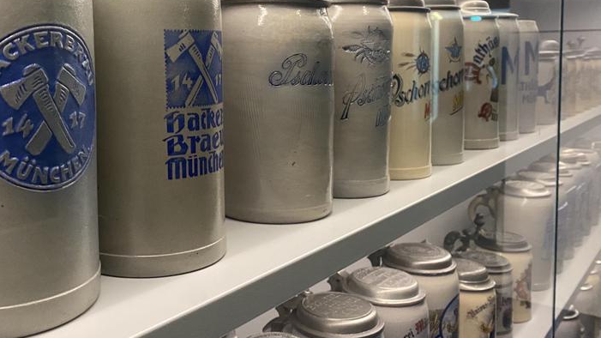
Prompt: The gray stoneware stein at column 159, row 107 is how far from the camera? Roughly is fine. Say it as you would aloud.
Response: Six hundred nineteen millimetres.

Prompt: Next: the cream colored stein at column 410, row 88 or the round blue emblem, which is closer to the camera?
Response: The round blue emblem.

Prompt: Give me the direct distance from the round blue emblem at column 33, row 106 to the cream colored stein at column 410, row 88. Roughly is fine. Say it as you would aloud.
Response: Five hundred one millimetres.

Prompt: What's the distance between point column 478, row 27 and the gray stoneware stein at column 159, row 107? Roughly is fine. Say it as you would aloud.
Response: Six hundred eleven millimetres.

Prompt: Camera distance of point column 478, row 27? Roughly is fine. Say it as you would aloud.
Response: One thousand one hundred seventeen millimetres.

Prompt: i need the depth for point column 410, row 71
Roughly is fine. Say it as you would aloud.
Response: Nine hundred thirty-five millimetres.

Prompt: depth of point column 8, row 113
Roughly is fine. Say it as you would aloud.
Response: Five hundred twenty-four millimetres.

